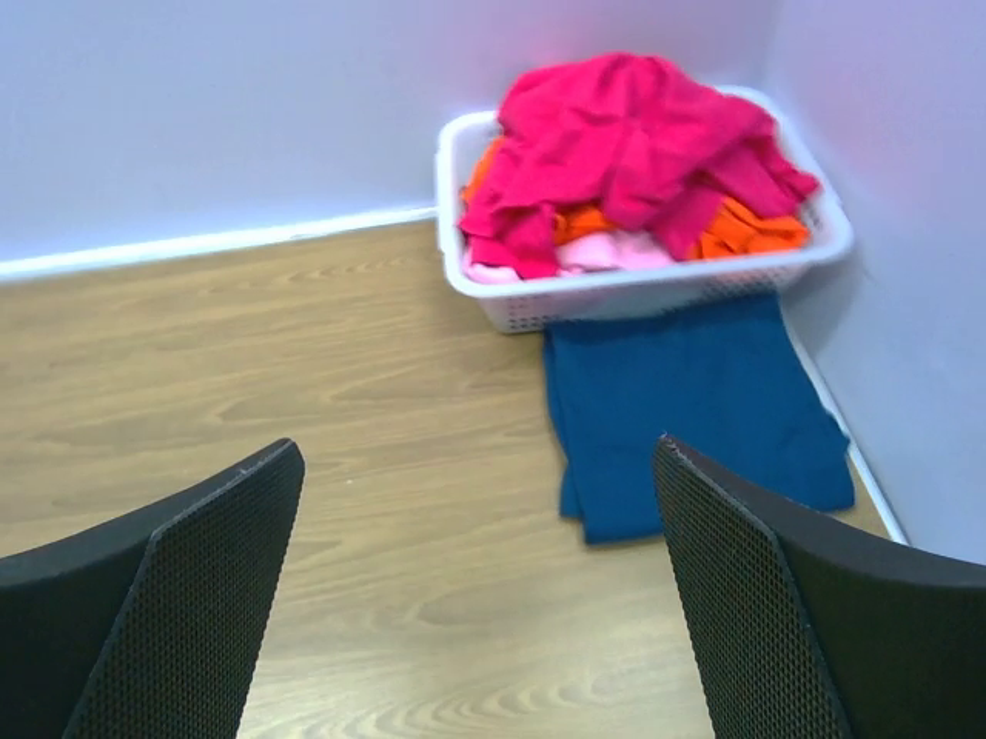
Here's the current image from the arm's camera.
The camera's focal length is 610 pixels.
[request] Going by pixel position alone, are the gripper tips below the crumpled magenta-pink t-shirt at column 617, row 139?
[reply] yes
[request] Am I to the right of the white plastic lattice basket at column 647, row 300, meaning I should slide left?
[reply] no
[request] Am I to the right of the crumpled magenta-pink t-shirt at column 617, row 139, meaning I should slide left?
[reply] no
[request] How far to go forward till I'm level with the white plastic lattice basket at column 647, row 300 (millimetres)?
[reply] 322 mm
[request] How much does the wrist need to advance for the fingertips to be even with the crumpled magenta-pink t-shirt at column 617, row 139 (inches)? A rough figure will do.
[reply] 15 in
